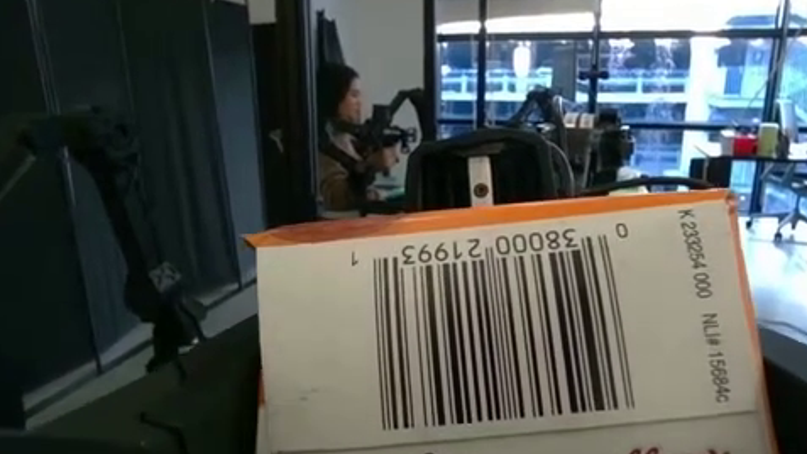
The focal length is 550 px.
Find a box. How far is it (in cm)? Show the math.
Pixel: (511, 361)
Edge pixels: (263, 368), (760, 358)
Size in pixels = √((760 - 263)² + (368 - 358)²) = 497 px
Real size ≈ 6.5 cm
Depth = focal length · real size / size in pixels = 550 · 6.5 / 497 = 7.2 cm
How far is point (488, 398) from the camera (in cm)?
6.9
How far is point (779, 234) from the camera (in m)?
4.097
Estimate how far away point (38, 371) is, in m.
2.323
